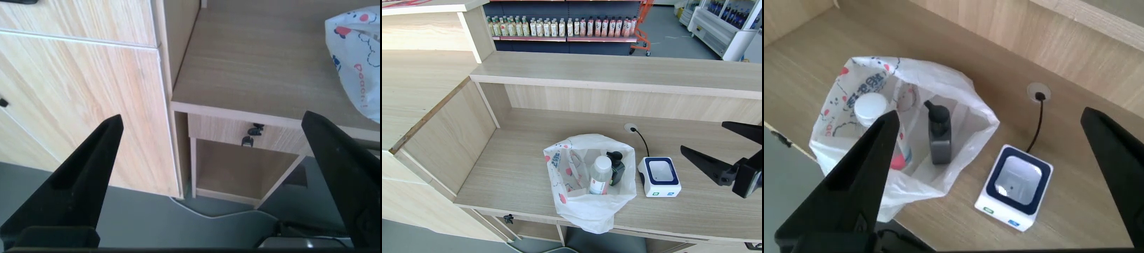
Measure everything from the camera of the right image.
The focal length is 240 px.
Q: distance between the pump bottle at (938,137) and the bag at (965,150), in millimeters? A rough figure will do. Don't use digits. sixty-one millimetres
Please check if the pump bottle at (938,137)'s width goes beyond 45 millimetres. no
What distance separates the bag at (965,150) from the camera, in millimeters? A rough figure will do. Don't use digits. three hundred ninety-eight millimetres
